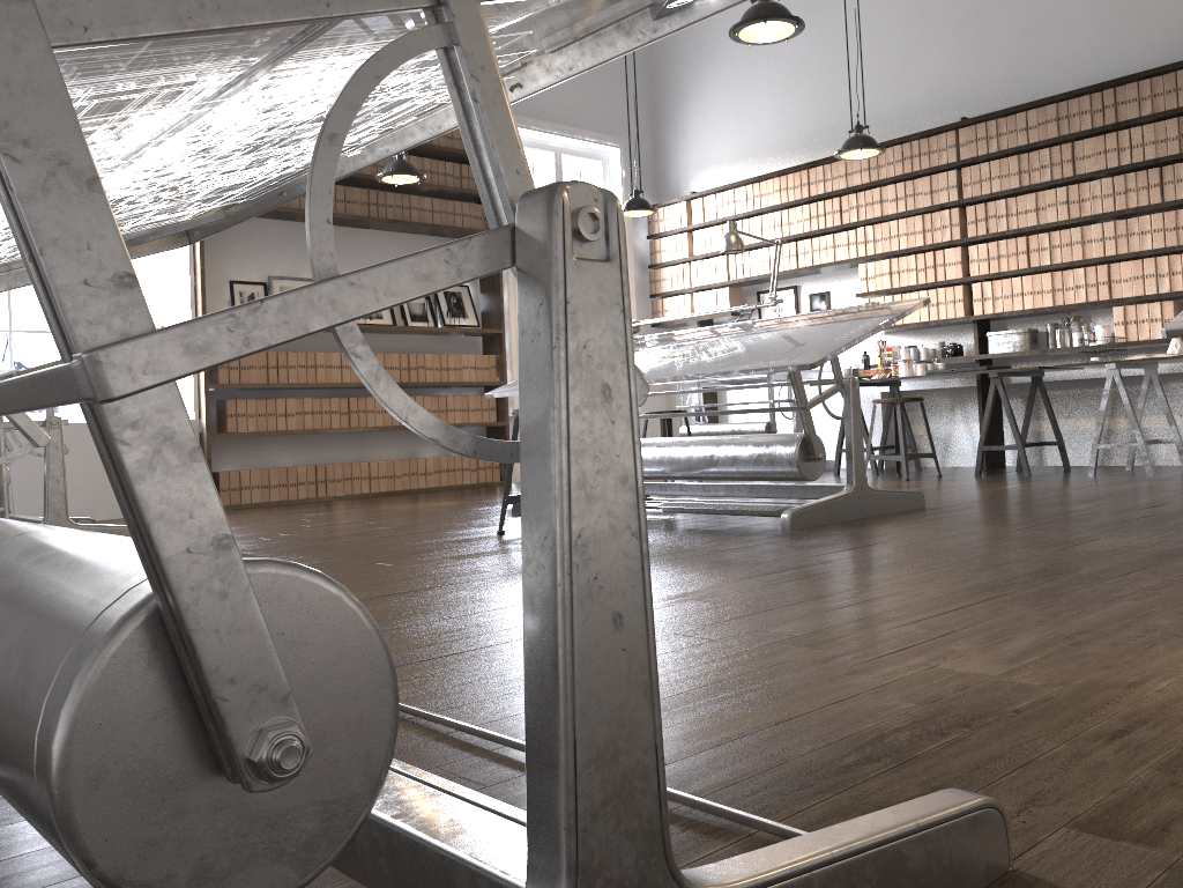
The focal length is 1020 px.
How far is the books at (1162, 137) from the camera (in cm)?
625.7
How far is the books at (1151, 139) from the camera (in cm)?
630.3
